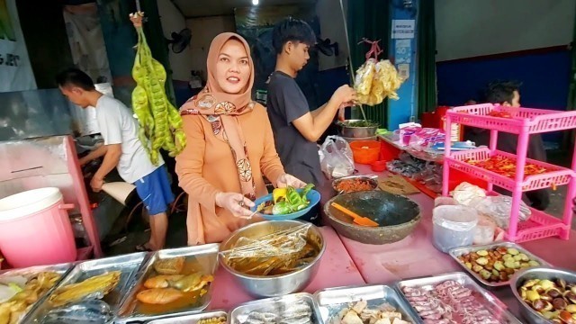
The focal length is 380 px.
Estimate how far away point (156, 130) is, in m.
1.12
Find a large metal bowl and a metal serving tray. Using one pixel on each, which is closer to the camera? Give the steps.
Large metal bowl: at (274, 280), depth ≈ 100.7 cm
Metal serving tray: at (487, 247), depth ≈ 119.4 cm
Depths: 100.7 < 119.4
Closer to the camera: large metal bowl
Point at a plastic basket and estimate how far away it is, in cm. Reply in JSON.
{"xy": [506, 181], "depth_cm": 125.7}
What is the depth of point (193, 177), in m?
1.35
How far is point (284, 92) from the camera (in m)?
1.65
